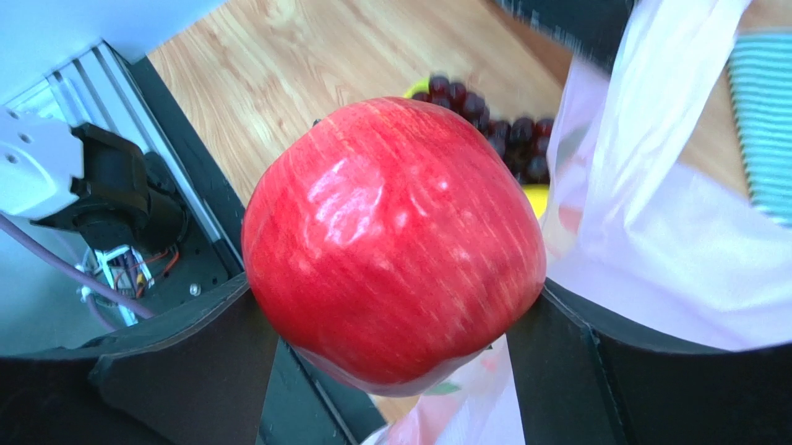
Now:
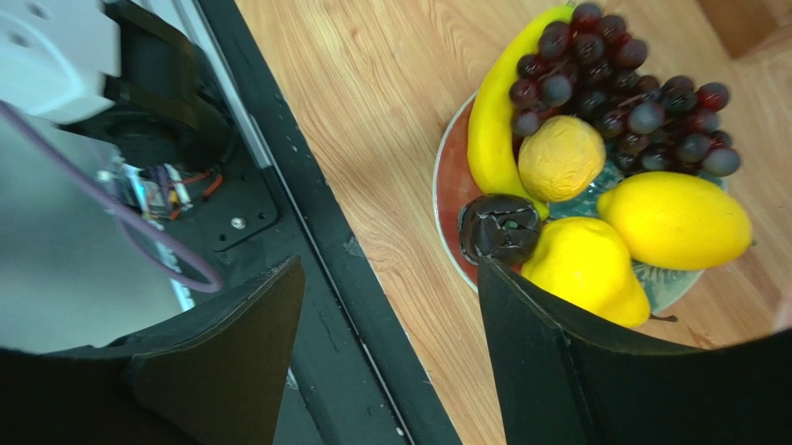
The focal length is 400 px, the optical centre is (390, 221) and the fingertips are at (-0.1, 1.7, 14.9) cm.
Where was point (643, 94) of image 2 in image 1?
[495, 134]
